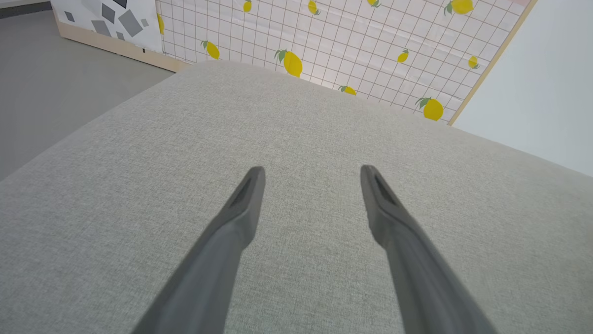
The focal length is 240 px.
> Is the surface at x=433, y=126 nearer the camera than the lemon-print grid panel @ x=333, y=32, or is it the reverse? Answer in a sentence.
The surface at x=433, y=126 is closest.
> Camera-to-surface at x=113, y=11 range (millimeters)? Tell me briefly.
917 mm, roughly.
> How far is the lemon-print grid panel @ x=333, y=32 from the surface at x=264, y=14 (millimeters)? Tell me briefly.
Best guess: 254 mm.
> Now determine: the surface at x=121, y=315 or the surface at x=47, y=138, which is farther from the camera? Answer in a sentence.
I think the surface at x=47, y=138.
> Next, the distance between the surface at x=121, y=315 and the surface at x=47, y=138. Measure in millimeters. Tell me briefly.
approx 804 mm
